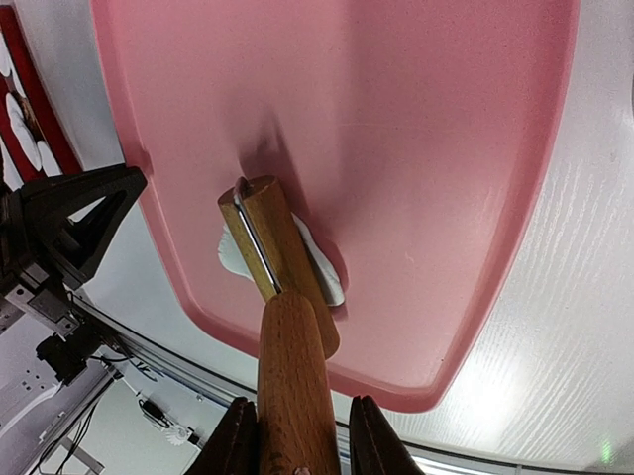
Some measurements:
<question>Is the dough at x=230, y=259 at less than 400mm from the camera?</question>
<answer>Yes</answer>
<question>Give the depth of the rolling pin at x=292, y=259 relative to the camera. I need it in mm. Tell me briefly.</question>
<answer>In this image, the depth of the rolling pin at x=292, y=259 is roughly 154mm.</answer>
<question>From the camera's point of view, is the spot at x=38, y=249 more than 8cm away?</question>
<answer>Yes</answer>
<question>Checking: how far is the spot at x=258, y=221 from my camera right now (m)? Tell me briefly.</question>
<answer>In this image, the depth of the spot at x=258, y=221 is roughly 0.142m.</answer>
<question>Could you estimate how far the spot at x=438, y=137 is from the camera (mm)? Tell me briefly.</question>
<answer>The camera is separated from the spot at x=438, y=137 by 116mm.</answer>
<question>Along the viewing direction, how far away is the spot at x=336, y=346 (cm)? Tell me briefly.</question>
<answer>In this image, the depth of the spot at x=336, y=346 is roughly 17.7cm.</answer>
